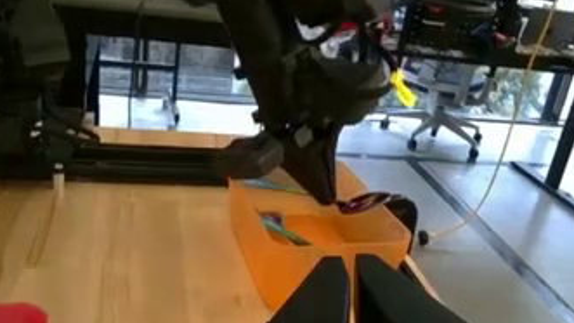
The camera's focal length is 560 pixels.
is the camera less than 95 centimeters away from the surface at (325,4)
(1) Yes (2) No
(1) Yes
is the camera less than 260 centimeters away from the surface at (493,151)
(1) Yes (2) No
(2) No
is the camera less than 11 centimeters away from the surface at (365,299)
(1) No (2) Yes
(2) Yes
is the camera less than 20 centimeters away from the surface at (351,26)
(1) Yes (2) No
(2) No
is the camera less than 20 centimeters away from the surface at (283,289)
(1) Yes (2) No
(2) No
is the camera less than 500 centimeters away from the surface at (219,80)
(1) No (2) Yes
(2) Yes
